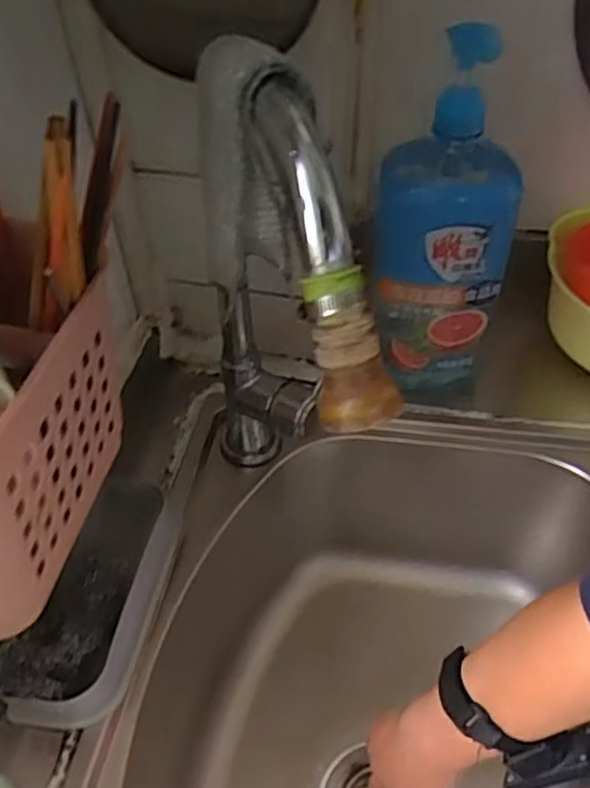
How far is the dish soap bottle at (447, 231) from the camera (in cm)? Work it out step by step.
Edges: (464, 22), (432, 394)
True size ≈ 30.2 cm
Apparent size = sqrt((464 - 432)^2 + (394 - 22)^2) = 373 px
Focal length ≈ 680 px
Distance from the camera = focal length * true size / apparent size = 680 * 30.2 / 373 = 55.1 cm
